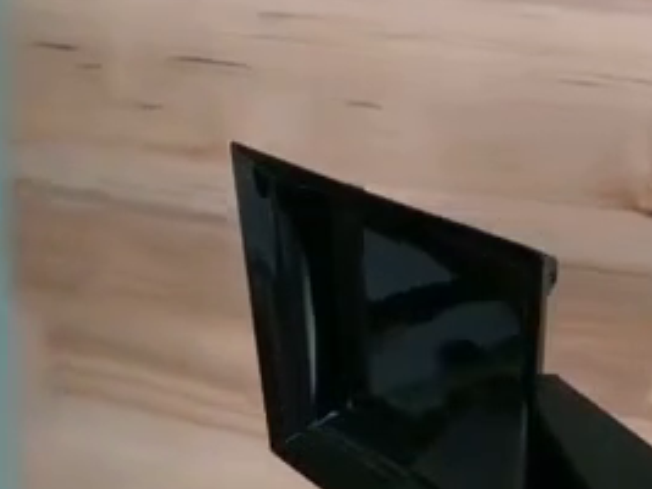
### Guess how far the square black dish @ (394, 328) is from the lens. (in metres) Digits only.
0.129

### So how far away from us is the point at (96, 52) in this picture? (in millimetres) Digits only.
221

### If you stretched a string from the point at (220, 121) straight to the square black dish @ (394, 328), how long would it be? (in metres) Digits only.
0.102

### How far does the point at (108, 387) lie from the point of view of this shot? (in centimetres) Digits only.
23.8

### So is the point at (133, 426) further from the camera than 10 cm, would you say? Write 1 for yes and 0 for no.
1

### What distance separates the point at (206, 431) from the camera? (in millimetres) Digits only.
230

